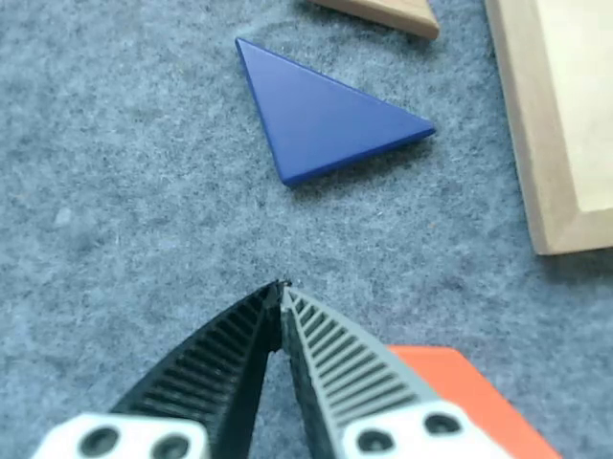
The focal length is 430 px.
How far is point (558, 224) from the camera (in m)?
0.12
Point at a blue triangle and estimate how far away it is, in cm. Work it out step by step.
Location: (324, 124)
Endpoints: (291, 185), (337, 81)
Apparent size = √((337 - 291)² + (185 - 81)²) = 114 px
Physical size ≈ 3.2 cm
Distance = focal length · physical size / apparent size = 430 · 3.2 / 114 = 12.1 cm
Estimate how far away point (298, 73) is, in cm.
12.6
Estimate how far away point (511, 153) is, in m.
0.13
